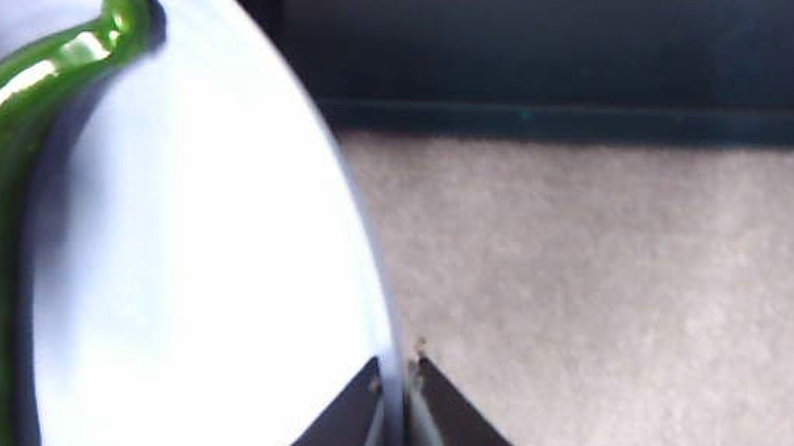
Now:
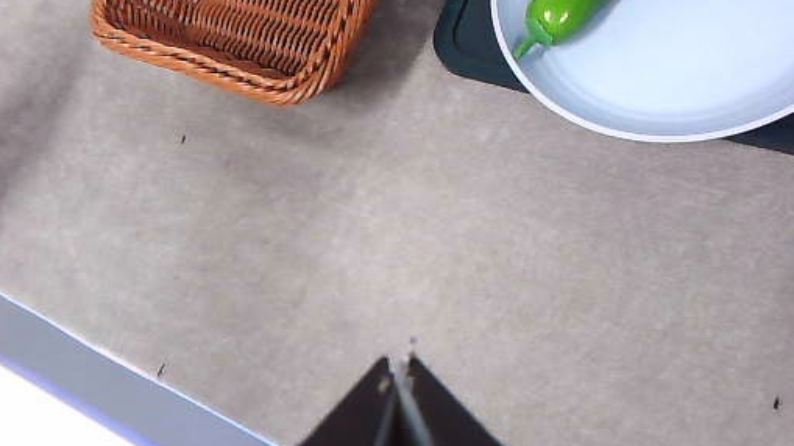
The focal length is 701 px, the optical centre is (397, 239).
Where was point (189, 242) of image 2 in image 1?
hidden
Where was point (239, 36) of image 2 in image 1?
hidden
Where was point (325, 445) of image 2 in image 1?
on the gripper
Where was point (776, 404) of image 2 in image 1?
out of view
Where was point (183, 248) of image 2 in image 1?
hidden
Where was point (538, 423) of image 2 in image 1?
out of view
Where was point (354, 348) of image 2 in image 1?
out of view
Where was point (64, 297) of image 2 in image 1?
out of view
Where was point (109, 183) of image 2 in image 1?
out of view
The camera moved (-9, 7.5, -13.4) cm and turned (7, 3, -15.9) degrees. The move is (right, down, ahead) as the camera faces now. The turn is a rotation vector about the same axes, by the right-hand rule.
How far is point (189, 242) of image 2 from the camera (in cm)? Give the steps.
Same point in image 1: hidden, so can't triangulate
Depth ≈ 47.3 cm
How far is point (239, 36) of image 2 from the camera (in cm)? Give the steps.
Same point in image 1: hidden, so can't triangulate
Depth ≈ 48.8 cm
